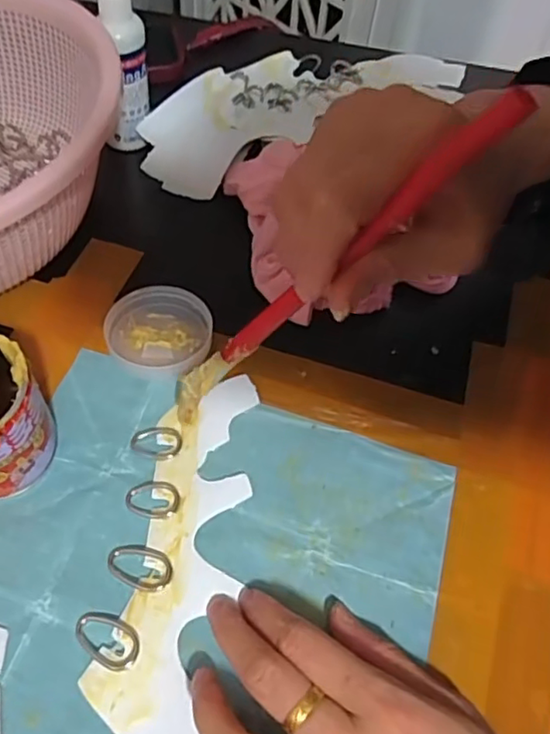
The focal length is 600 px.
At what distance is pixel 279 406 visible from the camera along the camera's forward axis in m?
0.354

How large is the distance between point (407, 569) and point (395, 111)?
8.29 inches

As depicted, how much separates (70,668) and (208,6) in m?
0.909

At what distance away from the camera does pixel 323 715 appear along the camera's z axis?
9.14 inches

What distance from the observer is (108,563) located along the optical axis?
292 millimetres

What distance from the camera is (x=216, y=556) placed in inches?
11.89

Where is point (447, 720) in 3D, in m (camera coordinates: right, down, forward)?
(0.061, 0.133, 0.235)

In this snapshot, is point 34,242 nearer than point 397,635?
No

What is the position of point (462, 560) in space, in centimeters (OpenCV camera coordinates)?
(8.9, 9.8, 31.7)

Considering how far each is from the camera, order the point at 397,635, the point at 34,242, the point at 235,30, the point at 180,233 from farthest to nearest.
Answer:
1. the point at 235,30
2. the point at 180,233
3. the point at 34,242
4. the point at 397,635

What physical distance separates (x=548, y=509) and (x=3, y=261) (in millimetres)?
330

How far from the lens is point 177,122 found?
46.2 centimetres

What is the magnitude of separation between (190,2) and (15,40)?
1.850 ft

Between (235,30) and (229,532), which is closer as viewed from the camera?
(229,532)

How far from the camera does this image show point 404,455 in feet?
1.137

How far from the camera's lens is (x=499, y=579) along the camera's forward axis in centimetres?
31.3

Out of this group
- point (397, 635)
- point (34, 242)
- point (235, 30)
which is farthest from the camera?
point (235, 30)

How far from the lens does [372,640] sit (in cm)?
27.4

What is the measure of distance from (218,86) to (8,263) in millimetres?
253

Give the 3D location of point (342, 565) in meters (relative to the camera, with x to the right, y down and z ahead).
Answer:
(0.029, 0.100, 0.307)

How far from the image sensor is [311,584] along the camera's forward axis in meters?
0.300

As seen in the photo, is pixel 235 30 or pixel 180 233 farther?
pixel 235 30

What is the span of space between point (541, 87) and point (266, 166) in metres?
0.180
